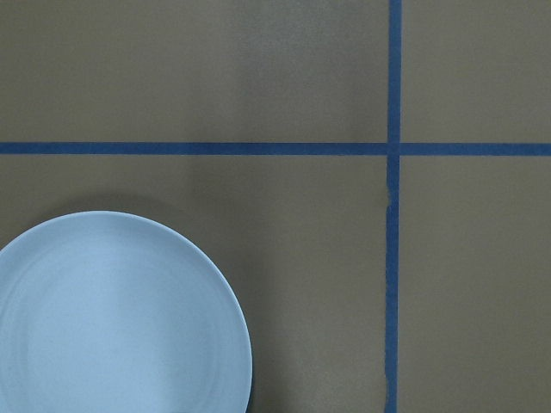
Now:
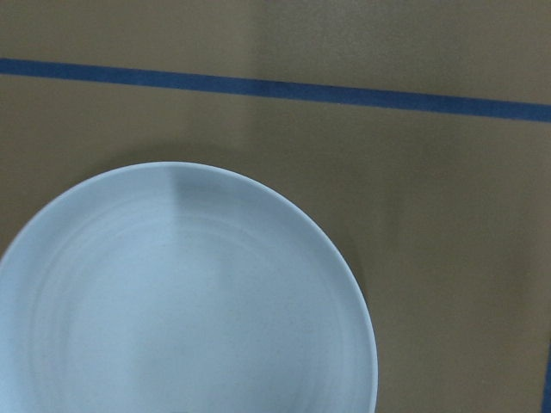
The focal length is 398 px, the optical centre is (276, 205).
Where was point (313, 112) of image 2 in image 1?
[215, 163]
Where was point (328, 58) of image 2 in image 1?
[220, 127]
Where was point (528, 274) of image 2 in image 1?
[365, 249]
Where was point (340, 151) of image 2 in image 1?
[236, 185]
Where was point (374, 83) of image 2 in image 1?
[252, 140]
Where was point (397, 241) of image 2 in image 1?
[280, 239]
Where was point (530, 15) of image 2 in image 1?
[343, 84]
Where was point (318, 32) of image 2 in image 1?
[211, 111]
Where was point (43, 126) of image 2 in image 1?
[37, 194]
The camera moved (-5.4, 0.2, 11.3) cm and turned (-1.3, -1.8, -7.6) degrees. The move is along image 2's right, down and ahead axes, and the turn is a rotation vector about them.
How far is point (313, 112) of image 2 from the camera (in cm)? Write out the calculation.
In image 1: (215, 163)
Lens distortion: small
Corrected for the turn = (215, 163) rotated by (1.3, 1.8, 7.6) degrees = (234, 147)
Disparity in x = 234 - 313 = -79 px
Pixels from centre = 234 - 276 = -42 px
Depth = (focal length * move right - pixels from centre * move ahead) / disparity = (398 * (-5.4) - (-42) * 11.3) / (-79) = (-2149.2 - (-474.6)) / (-79) = -1674.6 / (-79) = 21.2 cm
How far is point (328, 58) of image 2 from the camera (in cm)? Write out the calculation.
In image 1: (220, 127)
Lens distortion: small
Corrected for the turn = (220, 127) rotated by (1.3, 1.8, 7.6) degrees = (244, 112)
Disparity in x = 244 - 328 = -84 px
Pixels from centre = 244 - 276 = -32 px
Depth = (focal length * move right - pixels from centre * move ahead) / disparity = (398 * (-5.4) - (-32) * 11.3) / (-84) = (-2149.2 - (-361.6)) / (-84) = -1787.6 / (-84) = 21.3 cm
